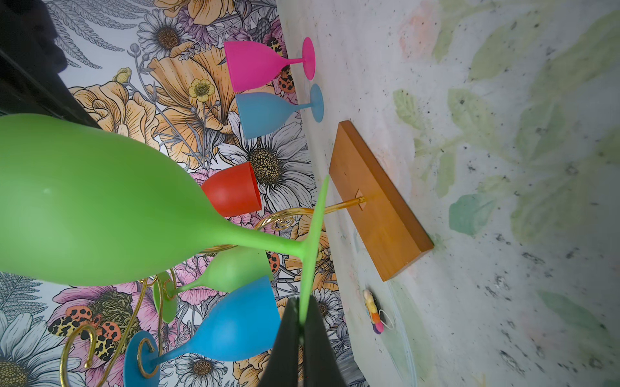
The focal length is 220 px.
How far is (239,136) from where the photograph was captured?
24.24 inches

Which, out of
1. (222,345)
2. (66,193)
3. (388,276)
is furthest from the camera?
(388,276)

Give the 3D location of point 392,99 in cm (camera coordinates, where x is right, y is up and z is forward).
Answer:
(10.5, 9.5, 25.3)

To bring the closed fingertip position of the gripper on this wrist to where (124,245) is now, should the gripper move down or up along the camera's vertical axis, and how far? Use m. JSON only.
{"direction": "up", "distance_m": 0.026}

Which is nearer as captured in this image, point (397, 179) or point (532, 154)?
point (532, 154)

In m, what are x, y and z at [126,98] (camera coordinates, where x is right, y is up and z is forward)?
(-0.444, 0.208, 0.552)

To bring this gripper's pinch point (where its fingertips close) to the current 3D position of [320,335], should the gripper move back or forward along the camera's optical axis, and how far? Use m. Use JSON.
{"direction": "back", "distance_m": 0.024}

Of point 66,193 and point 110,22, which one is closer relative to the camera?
point 66,193

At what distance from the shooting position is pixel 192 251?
4.35 inches

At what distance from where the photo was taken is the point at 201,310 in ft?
1.965

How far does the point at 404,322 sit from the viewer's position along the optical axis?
1.107ft

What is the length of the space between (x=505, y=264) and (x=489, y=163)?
0.077m

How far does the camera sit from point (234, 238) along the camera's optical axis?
0.110 meters

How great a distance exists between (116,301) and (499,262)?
769 mm

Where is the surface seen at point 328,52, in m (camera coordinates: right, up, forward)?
(0.045, 0.215, 0.374)

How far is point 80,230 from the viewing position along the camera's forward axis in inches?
3.55

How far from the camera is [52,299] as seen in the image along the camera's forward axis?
52.7cm

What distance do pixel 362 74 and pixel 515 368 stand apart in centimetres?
32.6

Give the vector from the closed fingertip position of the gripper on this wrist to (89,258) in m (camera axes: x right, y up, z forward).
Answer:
(-0.090, 0.022, -0.001)

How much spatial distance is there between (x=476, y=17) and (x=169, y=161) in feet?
0.730

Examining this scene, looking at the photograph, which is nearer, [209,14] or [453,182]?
[453,182]

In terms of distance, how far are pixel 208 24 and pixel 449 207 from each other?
699mm

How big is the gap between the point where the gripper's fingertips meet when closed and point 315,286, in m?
0.630

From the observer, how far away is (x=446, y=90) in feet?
0.618

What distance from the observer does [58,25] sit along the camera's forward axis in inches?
20.32

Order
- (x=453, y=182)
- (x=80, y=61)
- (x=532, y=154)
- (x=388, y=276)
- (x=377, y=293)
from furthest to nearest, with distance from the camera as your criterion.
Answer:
(x=80, y=61)
(x=377, y=293)
(x=388, y=276)
(x=453, y=182)
(x=532, y=154)

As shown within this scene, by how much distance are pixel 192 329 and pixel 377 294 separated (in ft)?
1.669
